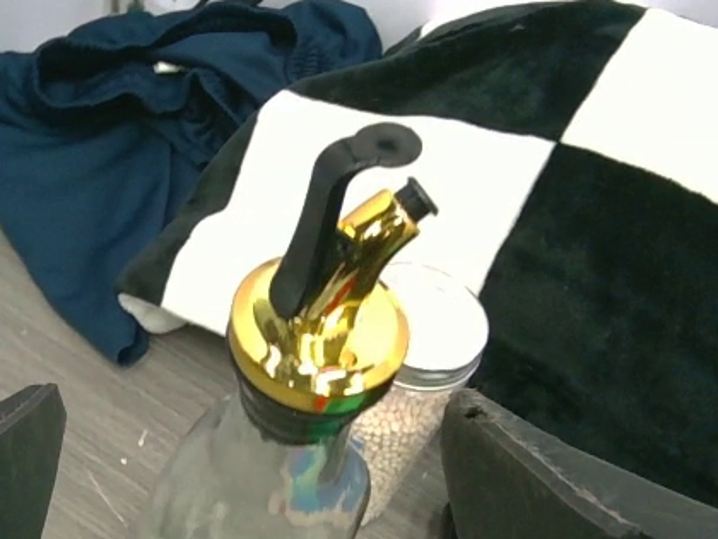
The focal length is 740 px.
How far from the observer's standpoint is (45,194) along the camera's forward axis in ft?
1.585

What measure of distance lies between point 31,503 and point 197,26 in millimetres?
498

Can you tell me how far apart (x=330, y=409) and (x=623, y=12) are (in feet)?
1.167

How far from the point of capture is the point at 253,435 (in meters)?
0.161

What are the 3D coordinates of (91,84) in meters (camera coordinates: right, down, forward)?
(-0.202, -0.139, 0.543)

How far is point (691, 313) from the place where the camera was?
336 mm

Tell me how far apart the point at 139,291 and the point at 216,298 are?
4.4cm

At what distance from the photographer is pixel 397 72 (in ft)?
1.271

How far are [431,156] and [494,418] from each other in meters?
0.253

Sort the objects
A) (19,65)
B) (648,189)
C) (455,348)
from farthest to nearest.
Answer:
(19,65), (648,189), (455,348)

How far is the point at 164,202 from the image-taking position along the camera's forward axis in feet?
1.641

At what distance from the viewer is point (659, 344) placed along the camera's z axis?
341 mm

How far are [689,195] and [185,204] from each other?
9.81 inches

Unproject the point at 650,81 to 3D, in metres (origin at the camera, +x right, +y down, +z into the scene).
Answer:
(0.134, -0.087, 0.370)

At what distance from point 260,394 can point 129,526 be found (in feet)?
0.872

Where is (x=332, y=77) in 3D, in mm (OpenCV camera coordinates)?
(-15, -99, 391)

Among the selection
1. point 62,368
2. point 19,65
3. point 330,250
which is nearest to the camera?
point 330,250

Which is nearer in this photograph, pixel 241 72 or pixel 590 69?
pixel 590 69

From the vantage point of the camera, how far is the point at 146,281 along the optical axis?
385 millimetres

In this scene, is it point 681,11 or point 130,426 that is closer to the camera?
point 130,426

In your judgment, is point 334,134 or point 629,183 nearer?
point 629,183

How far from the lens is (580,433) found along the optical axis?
36.3 centimetres

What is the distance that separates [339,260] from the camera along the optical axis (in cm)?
12.4
